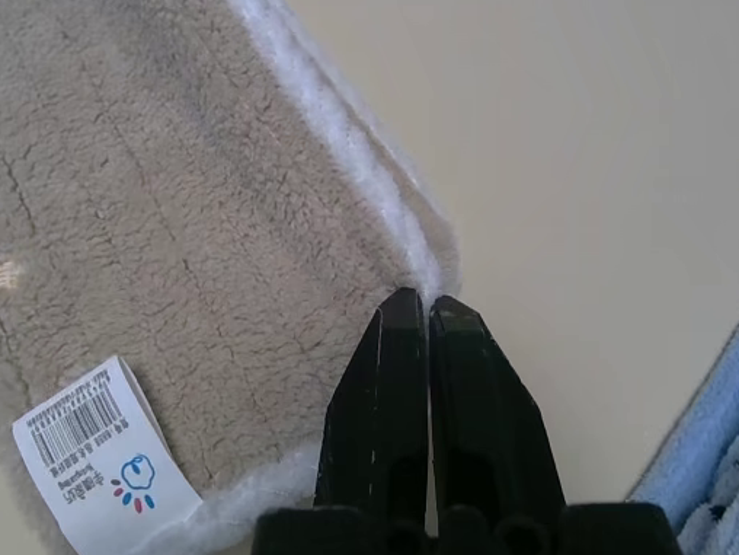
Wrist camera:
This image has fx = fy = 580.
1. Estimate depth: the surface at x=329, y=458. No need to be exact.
I'd say 3 inches.
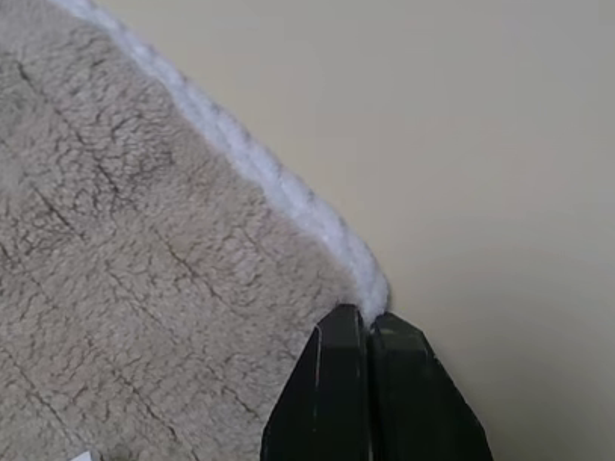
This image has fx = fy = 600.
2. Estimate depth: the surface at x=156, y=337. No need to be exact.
I'd say 5 inches.
